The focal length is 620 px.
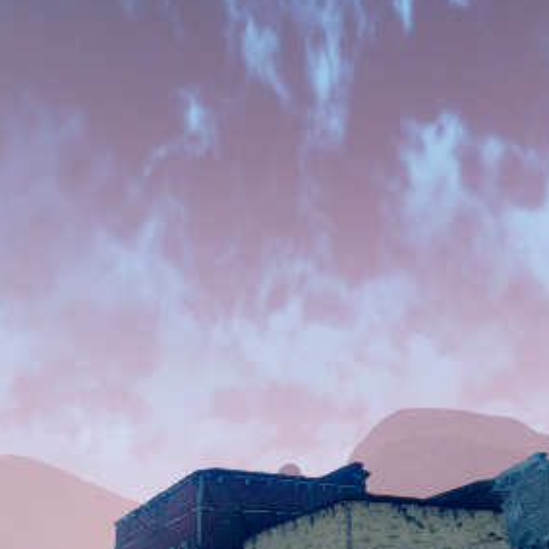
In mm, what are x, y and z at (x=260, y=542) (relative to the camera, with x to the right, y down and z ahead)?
(-661, 14413, 31919)

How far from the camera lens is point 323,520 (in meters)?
27.3

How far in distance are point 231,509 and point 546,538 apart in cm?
2251

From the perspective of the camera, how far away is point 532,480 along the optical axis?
139ft

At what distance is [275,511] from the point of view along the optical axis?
121ft

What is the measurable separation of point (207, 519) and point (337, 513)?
10946 mm

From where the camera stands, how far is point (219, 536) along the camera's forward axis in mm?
34473

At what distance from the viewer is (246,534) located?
116 ft

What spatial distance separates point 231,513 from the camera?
35.5 meters

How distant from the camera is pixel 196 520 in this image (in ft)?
114

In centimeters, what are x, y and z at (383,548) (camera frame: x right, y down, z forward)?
(488, 1219, 2588)

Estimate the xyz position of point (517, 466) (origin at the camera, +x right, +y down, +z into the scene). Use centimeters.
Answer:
(1857, 1483, 4419)

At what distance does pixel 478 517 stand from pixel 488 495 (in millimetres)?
1999

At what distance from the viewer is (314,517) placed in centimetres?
2811

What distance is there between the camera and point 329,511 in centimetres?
2712

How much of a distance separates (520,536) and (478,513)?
17746mm
